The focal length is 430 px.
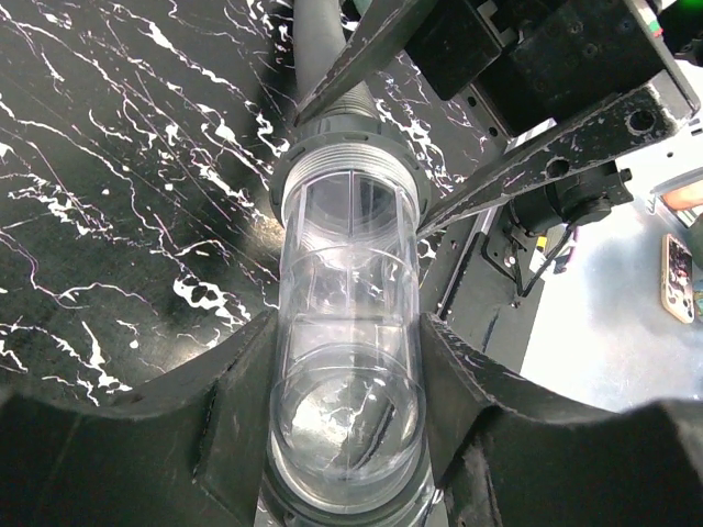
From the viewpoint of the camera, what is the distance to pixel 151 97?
0.384 meters

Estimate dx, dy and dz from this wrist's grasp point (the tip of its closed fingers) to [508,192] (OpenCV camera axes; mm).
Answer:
(70, -52, 39)

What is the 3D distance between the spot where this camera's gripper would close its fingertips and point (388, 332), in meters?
0.027

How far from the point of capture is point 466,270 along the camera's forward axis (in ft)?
1.659

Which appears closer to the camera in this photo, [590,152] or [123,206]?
[590,152]

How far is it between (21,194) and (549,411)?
0.381m

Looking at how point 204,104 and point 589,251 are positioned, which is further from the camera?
point 589,251

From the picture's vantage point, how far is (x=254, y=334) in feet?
0.393

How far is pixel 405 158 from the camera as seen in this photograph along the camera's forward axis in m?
0.173

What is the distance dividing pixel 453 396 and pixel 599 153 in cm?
12.6

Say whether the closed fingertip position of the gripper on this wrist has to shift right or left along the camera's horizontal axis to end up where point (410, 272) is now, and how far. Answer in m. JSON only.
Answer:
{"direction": "right", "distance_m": 0.021}

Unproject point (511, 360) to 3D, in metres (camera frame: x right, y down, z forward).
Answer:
(0.184, 0.109, 0.497)

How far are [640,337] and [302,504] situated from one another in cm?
69.4

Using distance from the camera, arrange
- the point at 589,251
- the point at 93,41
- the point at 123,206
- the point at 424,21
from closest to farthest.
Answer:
the point at 424,21 < the point at 123,206 < the point at 93,41 < the point at 589,251

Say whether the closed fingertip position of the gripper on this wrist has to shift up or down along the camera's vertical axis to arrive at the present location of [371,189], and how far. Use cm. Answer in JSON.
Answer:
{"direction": "up", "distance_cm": 4.8}

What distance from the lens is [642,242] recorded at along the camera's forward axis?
28.28 inches

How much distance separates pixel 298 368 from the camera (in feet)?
0.384

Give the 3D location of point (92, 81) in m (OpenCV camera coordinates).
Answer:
(-0.223, -0.160, 0.363)

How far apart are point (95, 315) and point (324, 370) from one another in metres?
0.274

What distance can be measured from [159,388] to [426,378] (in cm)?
8.0

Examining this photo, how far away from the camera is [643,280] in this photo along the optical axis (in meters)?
0.686

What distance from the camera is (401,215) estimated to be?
0.157 m

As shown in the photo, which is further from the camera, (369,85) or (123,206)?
(369,85)

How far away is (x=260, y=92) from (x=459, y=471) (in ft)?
1.412

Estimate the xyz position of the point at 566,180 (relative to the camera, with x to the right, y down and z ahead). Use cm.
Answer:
(23.5, -9.6, 46.9)

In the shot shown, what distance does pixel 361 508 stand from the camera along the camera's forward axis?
110mm

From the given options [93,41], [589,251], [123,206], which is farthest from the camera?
[589,251]
